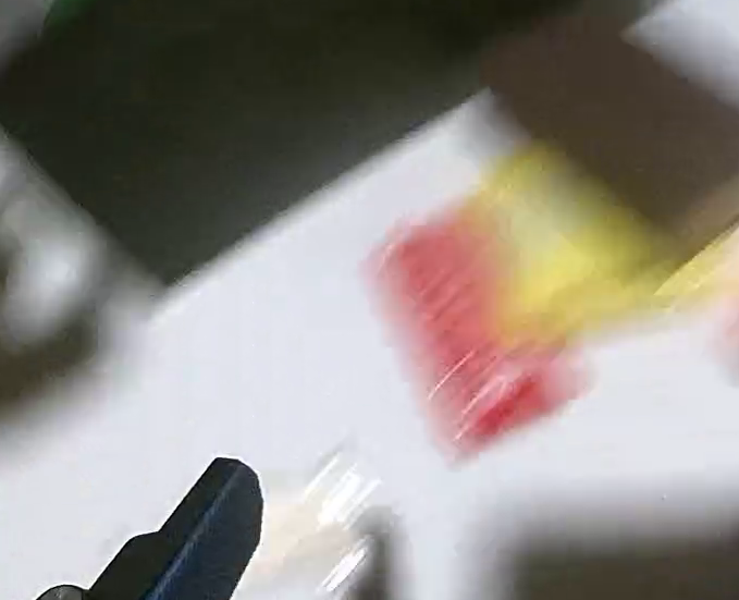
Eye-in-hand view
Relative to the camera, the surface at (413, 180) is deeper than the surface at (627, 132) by 51 millimetres.
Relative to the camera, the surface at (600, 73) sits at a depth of 199 millimetres.
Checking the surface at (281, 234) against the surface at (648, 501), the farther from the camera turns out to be the surface at (281, 234).
